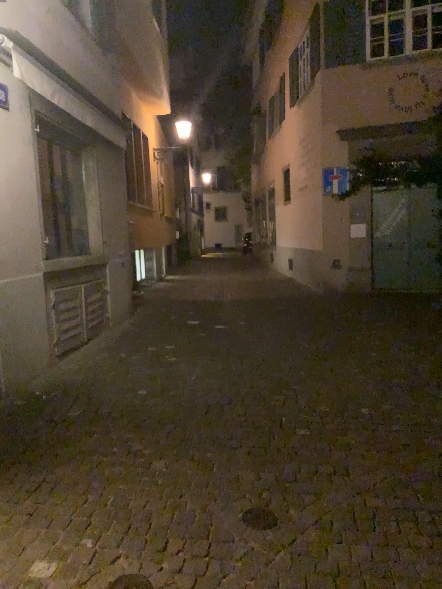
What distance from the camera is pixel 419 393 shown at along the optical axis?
4312mm

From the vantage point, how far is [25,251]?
462 cm

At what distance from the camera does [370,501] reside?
269 centimetres

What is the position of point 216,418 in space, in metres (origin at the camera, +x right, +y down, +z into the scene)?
(-0.03, 1.01, 3.80)

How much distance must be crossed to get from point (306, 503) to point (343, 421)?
1.21 m

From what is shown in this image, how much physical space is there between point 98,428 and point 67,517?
3.67 feet

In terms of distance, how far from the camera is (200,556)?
7.32 feet

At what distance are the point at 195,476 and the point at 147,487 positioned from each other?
301mm

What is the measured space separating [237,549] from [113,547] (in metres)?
0.57

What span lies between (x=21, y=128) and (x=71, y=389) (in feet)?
8.11

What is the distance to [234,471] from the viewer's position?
9.80 ft

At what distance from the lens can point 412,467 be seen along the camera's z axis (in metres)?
3.08

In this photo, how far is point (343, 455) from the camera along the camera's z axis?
127 inches

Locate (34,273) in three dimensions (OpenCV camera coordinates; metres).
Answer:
(-1.76, -0.14, 4.68)

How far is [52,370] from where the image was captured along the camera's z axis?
195 inches

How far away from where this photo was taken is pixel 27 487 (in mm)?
2764

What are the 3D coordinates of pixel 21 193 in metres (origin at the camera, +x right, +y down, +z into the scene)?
(-1.86, -0.88, 4.59)
